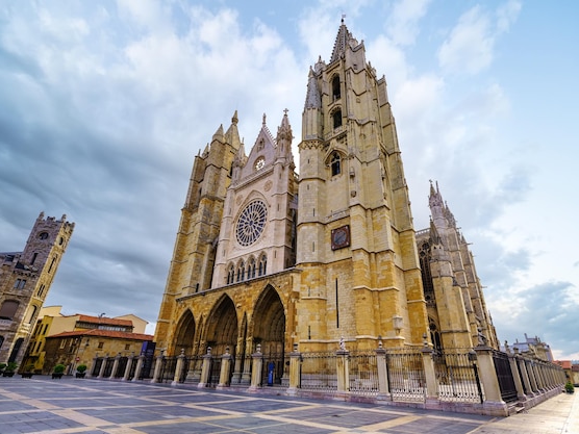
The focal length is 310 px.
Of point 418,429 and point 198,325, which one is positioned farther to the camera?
point 198,325

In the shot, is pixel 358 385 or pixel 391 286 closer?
pixel 358 385

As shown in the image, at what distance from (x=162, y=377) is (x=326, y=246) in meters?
13.2

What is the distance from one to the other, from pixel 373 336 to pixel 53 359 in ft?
110

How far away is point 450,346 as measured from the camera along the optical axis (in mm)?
20474

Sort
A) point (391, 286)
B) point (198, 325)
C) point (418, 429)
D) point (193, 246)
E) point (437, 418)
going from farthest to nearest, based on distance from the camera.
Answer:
1. point (193, 246)
2. point (198, 325)
3. point (391, 286)
4. point (437, 418)
5. point (418, 429)

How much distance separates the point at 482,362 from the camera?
8080 mm

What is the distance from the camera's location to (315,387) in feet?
44.2

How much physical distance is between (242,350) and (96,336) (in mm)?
20549

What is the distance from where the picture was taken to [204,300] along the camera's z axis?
69.7ft

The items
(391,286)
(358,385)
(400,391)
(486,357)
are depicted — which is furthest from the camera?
(391,286)

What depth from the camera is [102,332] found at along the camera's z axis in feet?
100

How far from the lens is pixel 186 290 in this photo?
83.4 feet

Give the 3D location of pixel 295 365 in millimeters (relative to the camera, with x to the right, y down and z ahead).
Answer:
(236, 6116, 12588)

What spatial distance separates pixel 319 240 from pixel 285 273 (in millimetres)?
2964

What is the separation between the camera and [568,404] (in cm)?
1108

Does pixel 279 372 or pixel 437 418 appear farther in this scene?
pixel 279 372

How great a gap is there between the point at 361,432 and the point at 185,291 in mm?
22845

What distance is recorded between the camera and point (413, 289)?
17.8m

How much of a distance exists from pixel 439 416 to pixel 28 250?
3723 cm

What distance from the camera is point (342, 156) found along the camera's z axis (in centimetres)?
2140

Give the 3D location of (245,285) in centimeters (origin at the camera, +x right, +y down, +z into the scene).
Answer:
(-275, 427, 1905)

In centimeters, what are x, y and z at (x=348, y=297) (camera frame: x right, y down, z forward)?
(317, 431, 1650)
